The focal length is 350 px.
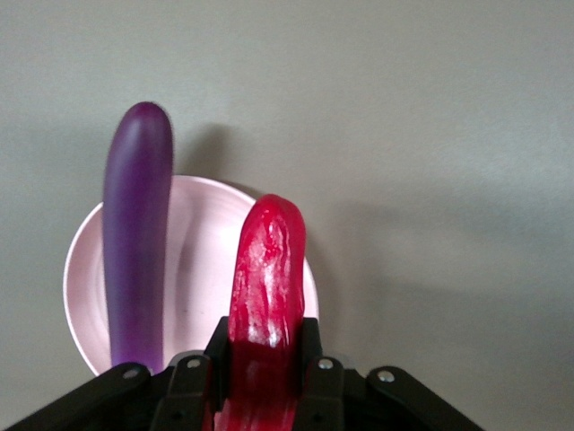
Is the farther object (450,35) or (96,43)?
(96,43)

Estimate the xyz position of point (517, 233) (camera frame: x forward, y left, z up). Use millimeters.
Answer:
(245, -162, -10)

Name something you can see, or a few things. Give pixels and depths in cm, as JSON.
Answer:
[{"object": "purple eggplant", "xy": [134, 233], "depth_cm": 21.4}, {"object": "pale pink plate", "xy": [197, 259], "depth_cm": 27.3}, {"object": "red chili pepper", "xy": [266, 269], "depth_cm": 13.7}]

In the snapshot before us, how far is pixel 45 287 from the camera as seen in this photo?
30.3 cm

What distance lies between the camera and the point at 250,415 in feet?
0.436

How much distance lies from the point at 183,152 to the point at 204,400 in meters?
0.208

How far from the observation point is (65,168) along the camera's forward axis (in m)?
0.281

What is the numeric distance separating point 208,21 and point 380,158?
0.157 metres

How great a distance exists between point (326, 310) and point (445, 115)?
0.167 m

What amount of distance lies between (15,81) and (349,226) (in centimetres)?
28.5

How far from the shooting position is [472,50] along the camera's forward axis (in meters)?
0.228

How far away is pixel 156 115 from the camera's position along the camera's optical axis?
7.77 inches

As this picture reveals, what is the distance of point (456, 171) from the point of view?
0.243 metres

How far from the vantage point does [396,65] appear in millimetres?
236

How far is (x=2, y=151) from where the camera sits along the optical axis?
285 mm

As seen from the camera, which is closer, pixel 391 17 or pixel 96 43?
pixel 391 17

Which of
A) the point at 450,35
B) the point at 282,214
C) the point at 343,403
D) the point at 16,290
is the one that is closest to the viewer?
the point at 343,403

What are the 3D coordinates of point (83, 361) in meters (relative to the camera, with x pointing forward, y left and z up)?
(0.311, 0.186, -0.128)
